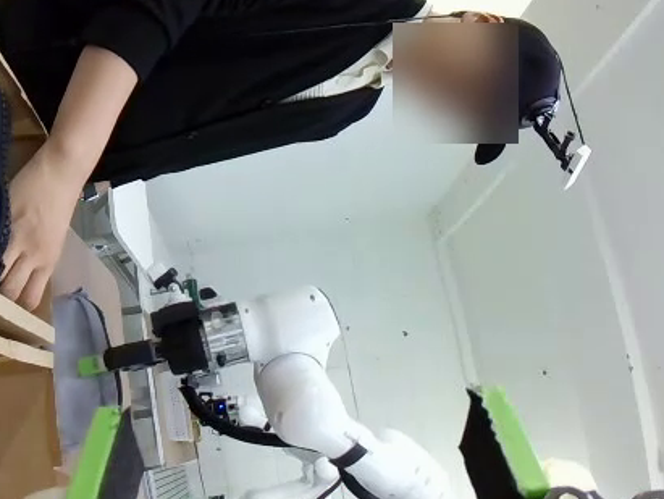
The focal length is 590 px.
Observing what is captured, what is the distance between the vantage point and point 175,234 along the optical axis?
152.71 inches

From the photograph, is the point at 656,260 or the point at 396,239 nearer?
the point at 656,260

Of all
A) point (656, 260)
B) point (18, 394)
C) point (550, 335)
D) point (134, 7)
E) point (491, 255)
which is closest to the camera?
point (18, 394)

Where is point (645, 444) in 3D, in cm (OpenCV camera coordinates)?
(144.2, 86.8, 230.4)

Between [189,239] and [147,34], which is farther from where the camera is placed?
[189,239]

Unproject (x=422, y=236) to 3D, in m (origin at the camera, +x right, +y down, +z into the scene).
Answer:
(0.671, -0.096, 4.307)

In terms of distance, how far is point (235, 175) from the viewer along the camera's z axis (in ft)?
11.539

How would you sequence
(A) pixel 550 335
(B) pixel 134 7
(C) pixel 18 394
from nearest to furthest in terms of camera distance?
1. (C) pixel 18 394
2. (B) pixel 134 7
3. (A) pixel 550 335

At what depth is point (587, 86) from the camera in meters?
2.673

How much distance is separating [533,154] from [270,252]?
74.46 inches

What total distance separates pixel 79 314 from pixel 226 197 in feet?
9.792

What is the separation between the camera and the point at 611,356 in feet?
8.534

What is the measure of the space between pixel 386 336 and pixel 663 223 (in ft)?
7.057

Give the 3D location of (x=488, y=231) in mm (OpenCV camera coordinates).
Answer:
(1028, -117, 3751)

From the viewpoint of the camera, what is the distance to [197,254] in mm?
3968

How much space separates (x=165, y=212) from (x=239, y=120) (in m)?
3.003

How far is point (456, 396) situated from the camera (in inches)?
153.95

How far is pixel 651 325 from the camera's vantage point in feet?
7.653

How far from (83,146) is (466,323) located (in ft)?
12.428

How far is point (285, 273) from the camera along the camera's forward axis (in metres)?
4.027

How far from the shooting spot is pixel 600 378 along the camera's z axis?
8.758 ft

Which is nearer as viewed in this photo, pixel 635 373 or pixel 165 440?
pixel 165 440

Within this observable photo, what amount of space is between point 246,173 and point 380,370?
1.583 meters
